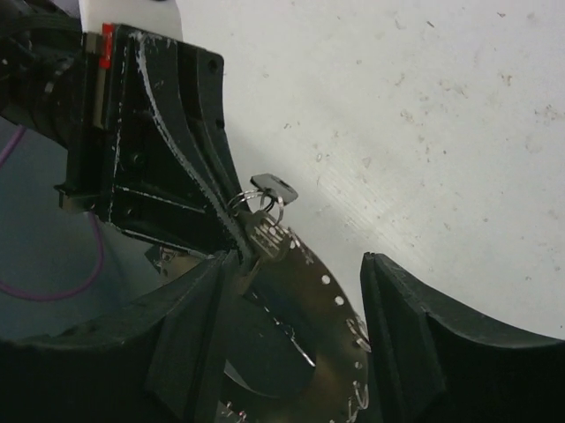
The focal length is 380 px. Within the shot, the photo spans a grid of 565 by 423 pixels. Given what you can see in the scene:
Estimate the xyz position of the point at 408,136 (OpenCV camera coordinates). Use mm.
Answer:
(157, -94, 467)

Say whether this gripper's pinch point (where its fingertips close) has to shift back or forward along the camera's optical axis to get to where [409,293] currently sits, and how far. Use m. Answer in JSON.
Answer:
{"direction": "back", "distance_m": 0.054}

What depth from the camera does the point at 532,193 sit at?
0.42 metres

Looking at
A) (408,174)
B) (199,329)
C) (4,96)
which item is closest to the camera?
(199,329)

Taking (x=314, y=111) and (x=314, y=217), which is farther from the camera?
(x=314, y=111)

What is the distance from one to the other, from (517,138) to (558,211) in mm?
97

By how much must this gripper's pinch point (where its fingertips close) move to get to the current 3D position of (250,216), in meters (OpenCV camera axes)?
(-0.022, -0.016, 0.041)

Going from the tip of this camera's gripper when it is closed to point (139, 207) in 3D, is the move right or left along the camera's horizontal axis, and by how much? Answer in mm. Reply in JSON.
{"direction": "left", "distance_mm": 83}

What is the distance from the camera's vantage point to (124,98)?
0.18 meters

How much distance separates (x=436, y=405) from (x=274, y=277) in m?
0.12

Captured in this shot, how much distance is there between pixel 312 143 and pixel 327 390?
35.2cm

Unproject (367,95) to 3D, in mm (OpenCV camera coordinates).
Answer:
(111, -150, 489)

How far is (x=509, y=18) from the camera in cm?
48.1

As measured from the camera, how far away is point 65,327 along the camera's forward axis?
485 mm

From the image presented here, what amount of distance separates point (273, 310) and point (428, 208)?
0.713 ft

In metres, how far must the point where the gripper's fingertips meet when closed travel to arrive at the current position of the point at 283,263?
0.03

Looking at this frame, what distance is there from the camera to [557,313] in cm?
39.1

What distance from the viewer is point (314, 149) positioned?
1.591 ft

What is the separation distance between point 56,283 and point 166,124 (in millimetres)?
417

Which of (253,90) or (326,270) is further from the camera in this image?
(253,90)

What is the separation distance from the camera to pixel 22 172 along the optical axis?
55.1cm

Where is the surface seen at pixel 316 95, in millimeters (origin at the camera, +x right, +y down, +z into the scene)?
(46, -153, 502)

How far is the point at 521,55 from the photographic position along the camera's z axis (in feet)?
1.53

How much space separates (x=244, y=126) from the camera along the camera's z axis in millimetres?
511

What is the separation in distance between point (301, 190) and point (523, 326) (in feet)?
0.96

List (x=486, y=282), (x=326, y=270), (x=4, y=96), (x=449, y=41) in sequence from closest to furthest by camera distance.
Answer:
(x=326, y=270)
(x=4, y=96)
(x=486, y=282)
(x=449, y=41)

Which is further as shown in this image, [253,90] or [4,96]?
[253,90]
